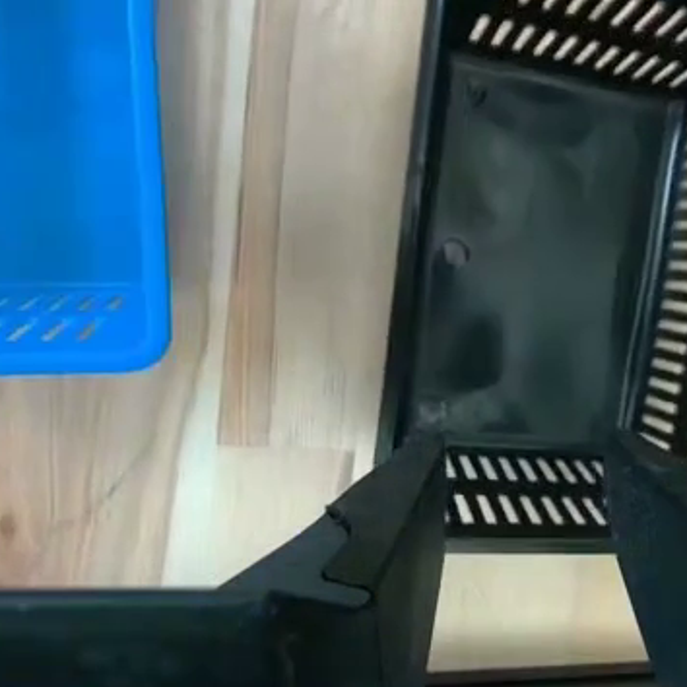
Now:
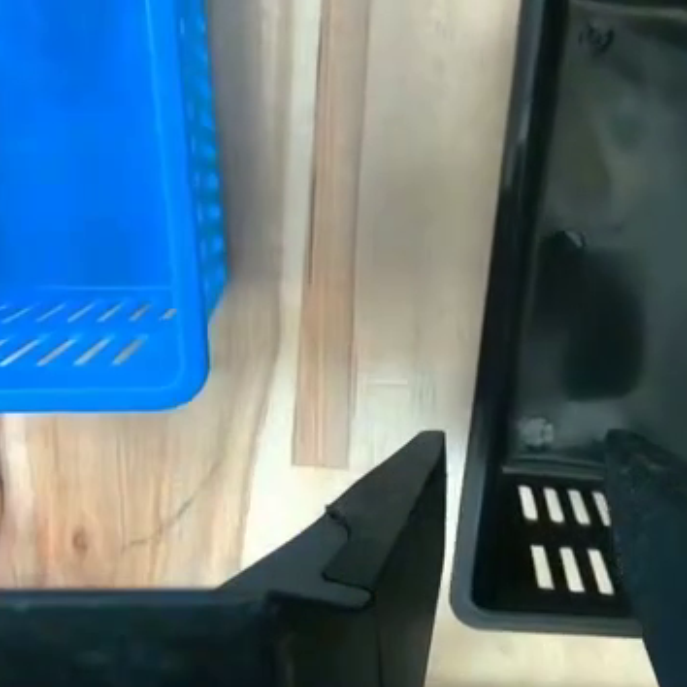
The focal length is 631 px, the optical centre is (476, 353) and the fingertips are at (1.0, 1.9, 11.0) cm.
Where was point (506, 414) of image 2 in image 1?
[407, 396]
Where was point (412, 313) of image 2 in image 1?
[326, 311]
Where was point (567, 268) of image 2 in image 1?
[454, 277]
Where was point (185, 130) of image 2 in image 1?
[161, 148]
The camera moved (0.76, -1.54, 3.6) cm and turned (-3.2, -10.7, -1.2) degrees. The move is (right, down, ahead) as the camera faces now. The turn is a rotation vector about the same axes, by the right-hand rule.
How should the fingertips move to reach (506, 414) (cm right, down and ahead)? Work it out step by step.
Same point in image 1: (407, 396)
Lens distortion: small
With the camera's turn undone = (407, 396) rotated by (3.2, 10.7, 1.2) degrees = (525, 360)
Parallax in y = 360 - 414 = -54 px
Pixels from centre = 360 - 353 = 7 px
Depth = (focal length * move down - pixels from centre * move ahead) / parallax = (631 * (-1.54) - 7 * 3.6) / (-54) = (-971.74 - 25.2) / (-54) = -996.94 / (-54) = 18.5 cm
Right of the camera = (x - centre x) * depth / focal length = (506 - 476) * 18.5 / 631 = 0.9 cm
Down from the camera = (y - centre y) * depth / focal length = (414 - 353) * 18.5 / 631 = 1.8 cm
From the fingertips = (right, down, depth) - fingertips = (0.9, 1.8, 18.5) - (1.0, 1.9, 11.0) = (-0.1, -0.1, 7.5) cm
Between the fingers? no
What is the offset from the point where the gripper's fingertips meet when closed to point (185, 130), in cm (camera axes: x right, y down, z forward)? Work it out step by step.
Same point in image 1: (161, 148)
Lens distortion: small
With the camera's turn undone = (161, 148) rotated by (3.2, 10.7, 1.2) degrees = (297, 119)
Parallax in x = 297 - 185 = 112 px
Pixels from centre = 297 - 476 = -179 px
Depth = (focal length * move right - pixels from centre * move ahead) / parallax = (631 * 0.76 - (-179) * 3.6) / 112 = (479.56 - (-644.4)) / 112 = 1123.96 / 112 = 10.0 cm
Right of the camera = (x - centre x) * depth / focal length = (185 - 476) * 10.0 / 631 = -4.6 cm
Down from the camera = (y - centre y) * depth / focal length = (130 - 353) * 10.0 / 631 = -3.5 cm
From the fingertips = (right, down, depth) - fingertips = (-4.6, -3.5, 10.0) - (1.0, 1.9, 11.0) = (-5.6, -5.4, -1.0) cm
Between the fingers? no
